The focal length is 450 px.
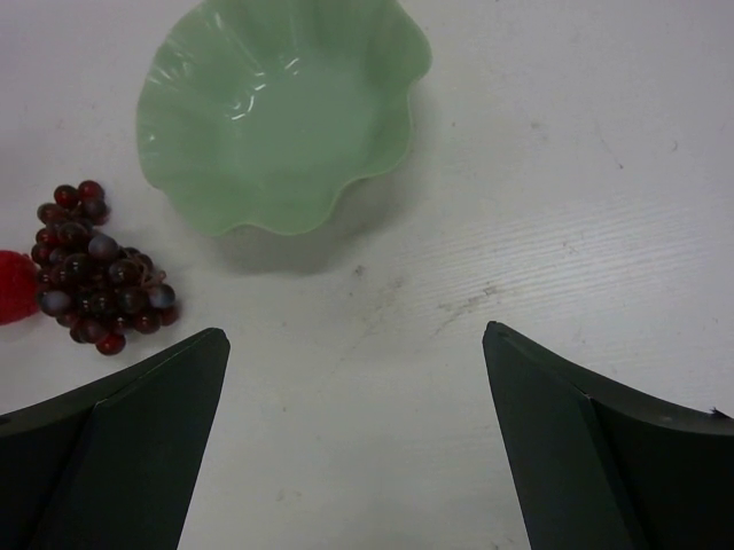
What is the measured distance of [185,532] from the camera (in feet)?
1.089

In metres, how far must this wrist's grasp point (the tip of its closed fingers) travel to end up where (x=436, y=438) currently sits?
0.185

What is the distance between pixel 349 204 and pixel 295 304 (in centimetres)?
8.9

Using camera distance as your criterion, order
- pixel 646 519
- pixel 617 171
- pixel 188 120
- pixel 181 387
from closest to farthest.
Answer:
pixel 646 519 → pixel 181 387 → pixel 617 171 → pixel 188 120

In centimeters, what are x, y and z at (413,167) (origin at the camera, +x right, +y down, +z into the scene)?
(3.5, -8.7, 35.2)

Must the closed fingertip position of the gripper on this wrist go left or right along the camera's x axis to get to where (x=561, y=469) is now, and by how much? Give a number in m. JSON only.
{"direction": "right", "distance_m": 0.043}

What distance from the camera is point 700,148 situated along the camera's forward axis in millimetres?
303

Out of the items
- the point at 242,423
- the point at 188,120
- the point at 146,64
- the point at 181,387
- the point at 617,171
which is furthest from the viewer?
the point at 146,64

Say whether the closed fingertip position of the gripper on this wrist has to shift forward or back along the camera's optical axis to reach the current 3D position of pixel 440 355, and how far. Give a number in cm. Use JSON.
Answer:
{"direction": "forward", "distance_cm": 16.6}

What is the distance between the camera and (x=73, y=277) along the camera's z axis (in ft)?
1.089

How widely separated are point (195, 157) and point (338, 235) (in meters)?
0.135

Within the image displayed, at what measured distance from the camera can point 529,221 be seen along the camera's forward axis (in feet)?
1.051

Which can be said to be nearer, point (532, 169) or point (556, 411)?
point (556, 411)

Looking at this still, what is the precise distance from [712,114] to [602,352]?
0.183 meters

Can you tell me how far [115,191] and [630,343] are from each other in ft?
1.466

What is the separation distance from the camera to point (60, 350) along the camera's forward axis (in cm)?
39.7

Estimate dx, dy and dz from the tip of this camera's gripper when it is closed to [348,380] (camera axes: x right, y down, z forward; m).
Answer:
(-0.010, 0.054, 0.178)

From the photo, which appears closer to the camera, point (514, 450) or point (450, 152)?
point (514, 450)

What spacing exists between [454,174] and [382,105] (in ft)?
0.256

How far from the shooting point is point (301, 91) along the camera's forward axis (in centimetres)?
38.8

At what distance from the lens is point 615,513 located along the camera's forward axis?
6.9 centimetres

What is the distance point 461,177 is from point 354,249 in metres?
0.097

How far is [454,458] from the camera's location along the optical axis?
0.976 ft

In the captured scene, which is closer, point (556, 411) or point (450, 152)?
point (556, 411)

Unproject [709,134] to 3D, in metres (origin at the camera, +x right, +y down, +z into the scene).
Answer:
(0.232, -0.099, 0.304)

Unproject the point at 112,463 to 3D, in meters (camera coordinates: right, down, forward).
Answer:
(-0.049, 0.035, 0.086)

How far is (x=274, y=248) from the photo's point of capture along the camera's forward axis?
366mm
